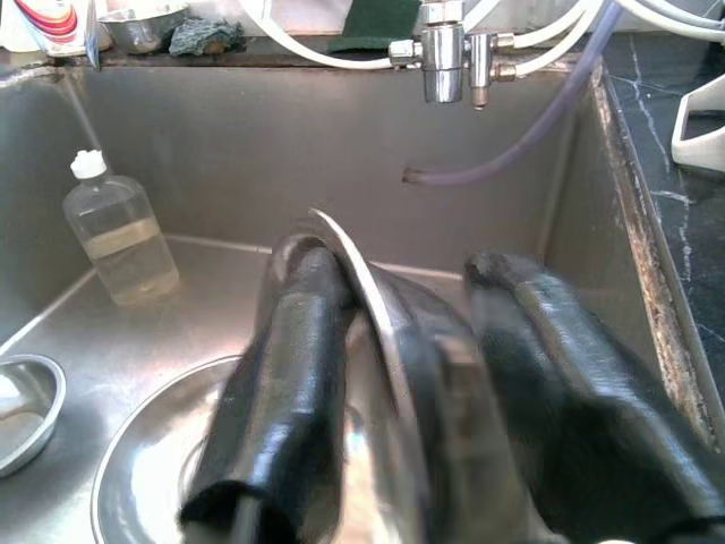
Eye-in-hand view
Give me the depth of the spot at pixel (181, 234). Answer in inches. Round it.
22 in
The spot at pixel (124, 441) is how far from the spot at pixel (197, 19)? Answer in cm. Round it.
40 cm
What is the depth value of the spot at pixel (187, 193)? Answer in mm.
532 mm
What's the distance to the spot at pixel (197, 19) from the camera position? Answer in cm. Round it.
46 cm
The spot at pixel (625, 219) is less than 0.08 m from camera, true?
no
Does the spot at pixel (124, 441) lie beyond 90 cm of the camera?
no
